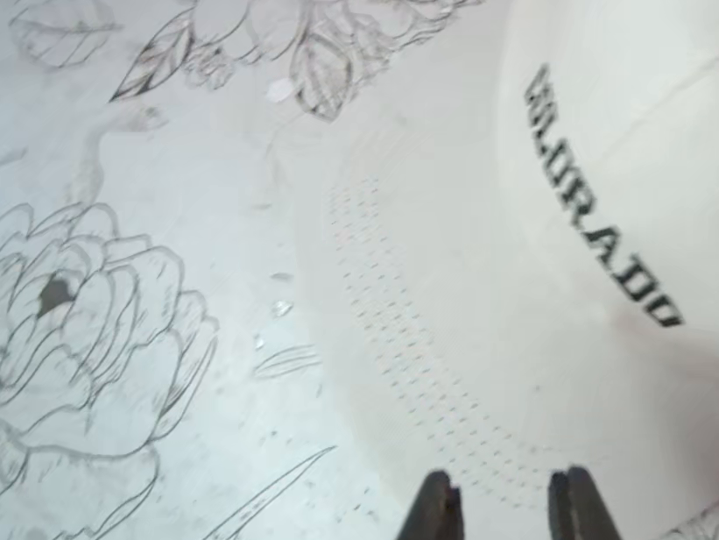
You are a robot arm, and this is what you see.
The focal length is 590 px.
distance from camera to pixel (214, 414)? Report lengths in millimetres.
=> The depth is 241 millimetres.
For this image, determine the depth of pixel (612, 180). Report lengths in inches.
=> Close to 5.1 inches.
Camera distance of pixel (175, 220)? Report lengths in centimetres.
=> 26.5 centimetres from the camera.
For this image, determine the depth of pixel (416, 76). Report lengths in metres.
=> The camera is 0.244 metres from pixel (416, 76).
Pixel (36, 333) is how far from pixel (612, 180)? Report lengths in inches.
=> I'd say 9.2 inches.
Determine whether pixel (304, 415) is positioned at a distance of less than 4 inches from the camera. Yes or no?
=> No.
